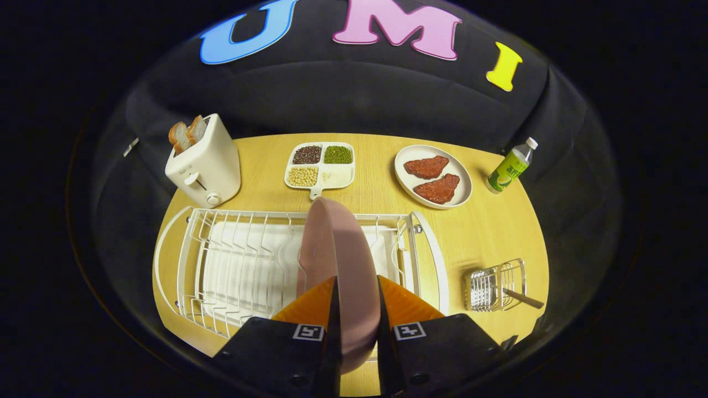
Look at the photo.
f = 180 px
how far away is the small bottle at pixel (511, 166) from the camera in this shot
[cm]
The small bottle at pixel (511, 166) lies at roughly 31.9 cm from the camera.

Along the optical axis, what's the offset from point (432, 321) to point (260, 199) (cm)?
Point (260, 199) is more remote from the camera than point (432, 321) by 27.7 cm.

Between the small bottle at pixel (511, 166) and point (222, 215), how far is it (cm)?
As the crow flies, point (222, 215) to the small bottle at pixel (511, 166) is 67.8 cm.

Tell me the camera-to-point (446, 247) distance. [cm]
The depth of point (446, 247) is 31.5 cm.

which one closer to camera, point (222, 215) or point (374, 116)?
Measured from the camera, the closer of point (222, 215) and point (374, 116) is point (222, 215).

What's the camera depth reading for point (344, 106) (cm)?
In camera coordinates, point (344, 106) has a depth of 45.1 cm.

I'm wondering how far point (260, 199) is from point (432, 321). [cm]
Between point (432, 321) and point (260, 199), the distance is 37.7 cm.

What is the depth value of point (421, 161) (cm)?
Point (421, 161) lies at roughly 41.4 cm from the camera.

